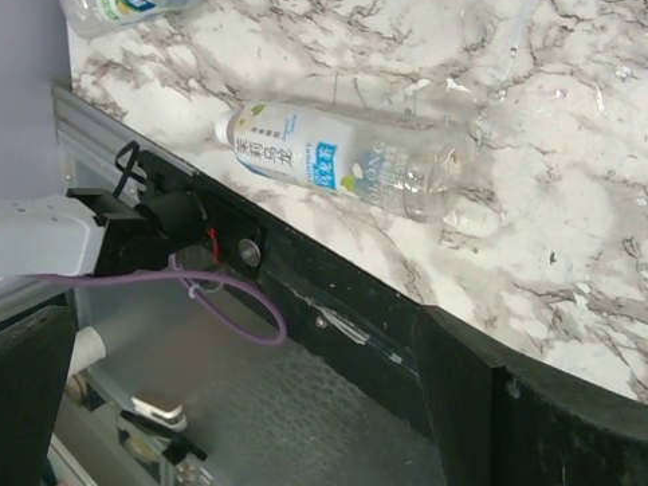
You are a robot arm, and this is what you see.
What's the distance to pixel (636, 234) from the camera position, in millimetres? 358 mm
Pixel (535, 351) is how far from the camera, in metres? 0.431 m
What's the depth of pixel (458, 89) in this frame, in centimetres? 39.1 cm
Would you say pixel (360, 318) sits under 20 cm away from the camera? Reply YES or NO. NO
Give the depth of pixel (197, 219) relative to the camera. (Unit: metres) 0.589 m
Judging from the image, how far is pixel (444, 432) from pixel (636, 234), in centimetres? 28.0 cm
